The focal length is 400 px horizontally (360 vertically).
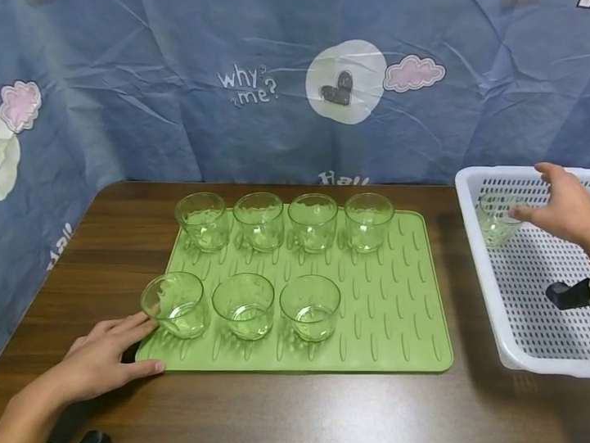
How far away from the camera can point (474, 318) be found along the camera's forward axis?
20.36 inches

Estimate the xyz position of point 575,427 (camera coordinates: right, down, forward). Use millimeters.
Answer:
(317, 258, 407)

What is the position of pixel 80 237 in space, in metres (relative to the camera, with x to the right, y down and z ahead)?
(-0.348, 0.031, 0.682)

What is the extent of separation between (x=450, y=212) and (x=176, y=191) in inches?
19.63

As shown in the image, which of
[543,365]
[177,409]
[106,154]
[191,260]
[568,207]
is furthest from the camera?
[106,154]

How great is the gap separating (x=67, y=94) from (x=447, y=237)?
0.64 meters

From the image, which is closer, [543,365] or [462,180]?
[543,365]

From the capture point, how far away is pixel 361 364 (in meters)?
0.48

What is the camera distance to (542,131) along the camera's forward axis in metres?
0.61

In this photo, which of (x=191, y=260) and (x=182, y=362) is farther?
(x=191, y=260)

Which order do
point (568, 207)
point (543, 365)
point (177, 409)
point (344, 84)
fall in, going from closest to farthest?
point (543, 365), point (568, 207), point (177, 409), point (344, 84)

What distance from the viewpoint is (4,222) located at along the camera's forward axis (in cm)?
52.8

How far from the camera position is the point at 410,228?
2.098 ft

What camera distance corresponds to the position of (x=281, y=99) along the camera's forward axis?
0.59 meters

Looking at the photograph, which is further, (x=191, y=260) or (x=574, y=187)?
(x=191, y=260)

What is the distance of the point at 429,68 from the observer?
576 mm

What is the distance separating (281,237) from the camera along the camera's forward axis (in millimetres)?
631

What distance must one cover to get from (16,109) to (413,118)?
554 millimetres

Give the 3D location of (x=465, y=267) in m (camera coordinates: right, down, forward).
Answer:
(0.258, 0.077, 0.575)

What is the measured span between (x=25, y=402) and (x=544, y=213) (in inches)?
22.89

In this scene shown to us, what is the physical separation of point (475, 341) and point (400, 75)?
1.408 ft

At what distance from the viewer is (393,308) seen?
0.54 m

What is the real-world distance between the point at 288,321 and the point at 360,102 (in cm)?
36.4
